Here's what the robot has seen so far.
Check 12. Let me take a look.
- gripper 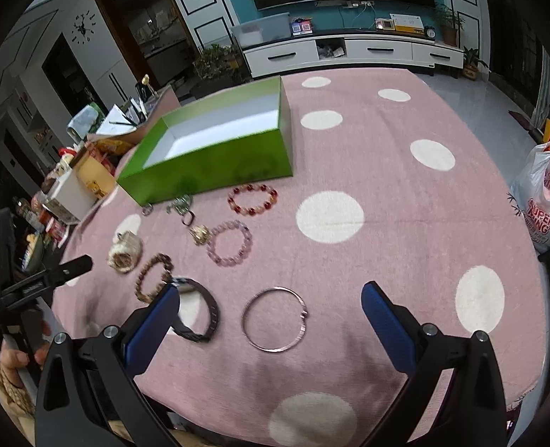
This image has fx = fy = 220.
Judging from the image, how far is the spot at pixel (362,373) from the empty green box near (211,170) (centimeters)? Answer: 27.9 cm
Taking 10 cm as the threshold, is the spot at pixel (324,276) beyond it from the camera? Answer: yes
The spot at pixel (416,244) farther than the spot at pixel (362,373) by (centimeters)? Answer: 4.7 cm
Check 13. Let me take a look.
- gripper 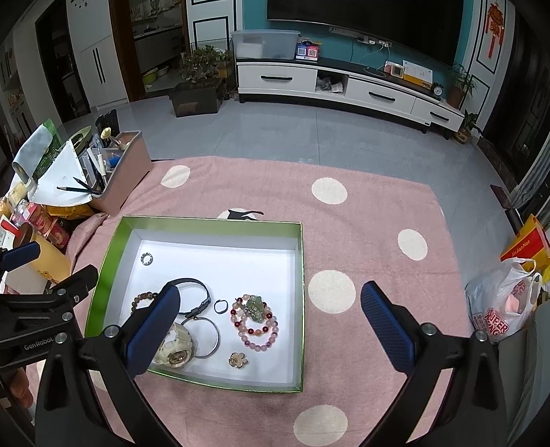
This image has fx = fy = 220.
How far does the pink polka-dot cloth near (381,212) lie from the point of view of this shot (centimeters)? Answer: 39.2 cm
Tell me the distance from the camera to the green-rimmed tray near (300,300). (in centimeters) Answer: 23.1 cm
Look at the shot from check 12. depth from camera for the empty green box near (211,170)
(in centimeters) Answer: 26.9 cm
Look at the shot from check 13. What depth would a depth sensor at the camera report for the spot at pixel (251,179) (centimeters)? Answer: 43.0 cm
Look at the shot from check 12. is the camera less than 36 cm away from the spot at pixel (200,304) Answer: yes
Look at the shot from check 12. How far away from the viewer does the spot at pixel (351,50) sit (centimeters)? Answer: 127.1 cm
